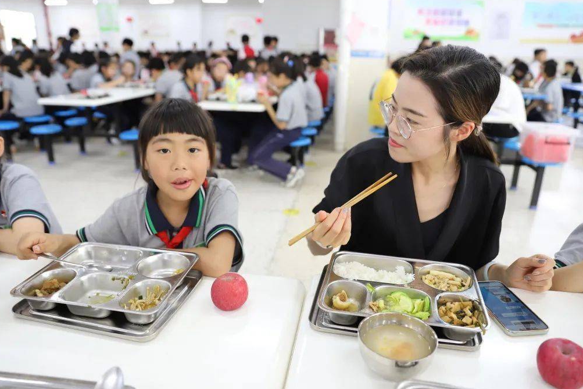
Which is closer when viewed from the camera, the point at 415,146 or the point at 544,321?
the point at 544,321

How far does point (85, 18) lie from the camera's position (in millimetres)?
17128

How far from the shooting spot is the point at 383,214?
145 centimetres

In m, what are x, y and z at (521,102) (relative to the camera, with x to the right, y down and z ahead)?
(2.40, -0.96, 4.12)

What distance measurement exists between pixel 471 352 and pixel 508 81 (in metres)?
4.15

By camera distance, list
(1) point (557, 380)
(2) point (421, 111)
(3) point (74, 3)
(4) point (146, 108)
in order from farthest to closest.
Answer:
(3) point (74, 3) → (4) point (146, 108) → (2) point (421, 111) → (1) point (557, 380)

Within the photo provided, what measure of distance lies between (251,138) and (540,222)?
344cm

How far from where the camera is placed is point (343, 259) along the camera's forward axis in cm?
122

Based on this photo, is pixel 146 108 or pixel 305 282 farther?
pixel 146 108

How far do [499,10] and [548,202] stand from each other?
763 cm

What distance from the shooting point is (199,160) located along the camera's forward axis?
139 cm

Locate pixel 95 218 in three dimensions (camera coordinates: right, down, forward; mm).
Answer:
(-1733, 215, 3535)

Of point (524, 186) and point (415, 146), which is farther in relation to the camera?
point (524, 186)

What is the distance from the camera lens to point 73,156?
5566mm

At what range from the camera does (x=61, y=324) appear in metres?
0.97

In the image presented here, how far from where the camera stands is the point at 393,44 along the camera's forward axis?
1018 centimetres

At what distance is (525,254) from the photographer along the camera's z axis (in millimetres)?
2991

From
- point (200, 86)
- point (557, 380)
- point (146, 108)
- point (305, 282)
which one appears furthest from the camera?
point (146, 108)

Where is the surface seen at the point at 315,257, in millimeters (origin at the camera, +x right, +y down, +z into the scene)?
(177, 469, 2951)

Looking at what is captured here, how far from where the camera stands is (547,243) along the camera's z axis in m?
3.18

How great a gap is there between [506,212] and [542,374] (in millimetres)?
3298

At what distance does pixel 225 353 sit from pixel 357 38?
5.50 meters

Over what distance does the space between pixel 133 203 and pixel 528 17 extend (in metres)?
11.3
